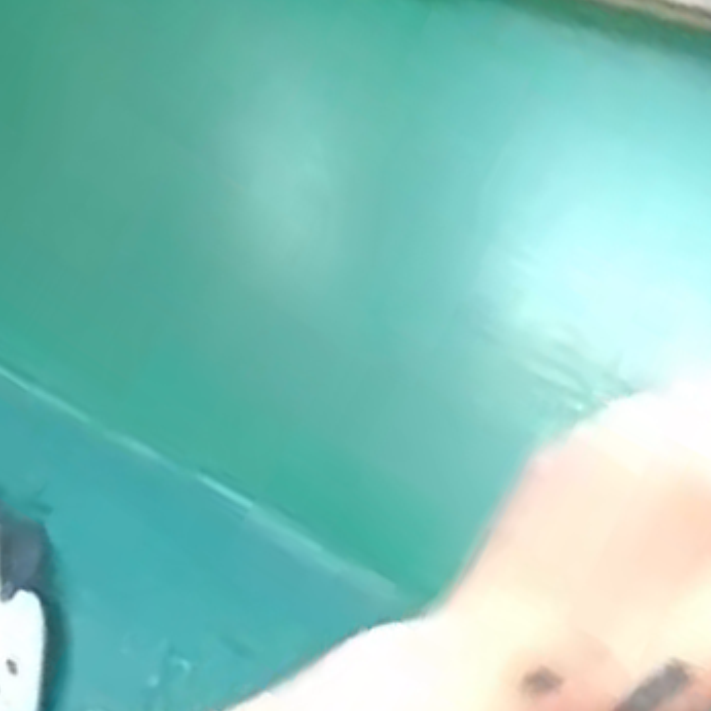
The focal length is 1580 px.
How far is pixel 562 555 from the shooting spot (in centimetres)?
37.4

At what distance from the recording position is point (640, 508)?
1.200 feet

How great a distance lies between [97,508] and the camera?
0.800 meters

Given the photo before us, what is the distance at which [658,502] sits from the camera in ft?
1.183

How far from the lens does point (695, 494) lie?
1.168ft

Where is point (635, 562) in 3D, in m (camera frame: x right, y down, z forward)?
(0.064, 0.047, 0.361)

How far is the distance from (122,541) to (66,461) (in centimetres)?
5.5

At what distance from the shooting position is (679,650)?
35.7cm

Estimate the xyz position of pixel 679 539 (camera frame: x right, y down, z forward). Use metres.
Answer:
(0.073, 0.042, 0.356)

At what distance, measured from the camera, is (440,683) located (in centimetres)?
36.3

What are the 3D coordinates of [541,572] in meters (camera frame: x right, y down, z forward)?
(0.044, 0.052, 0.374)

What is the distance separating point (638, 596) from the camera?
357mm

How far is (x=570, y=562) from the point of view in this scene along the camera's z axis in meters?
0.372
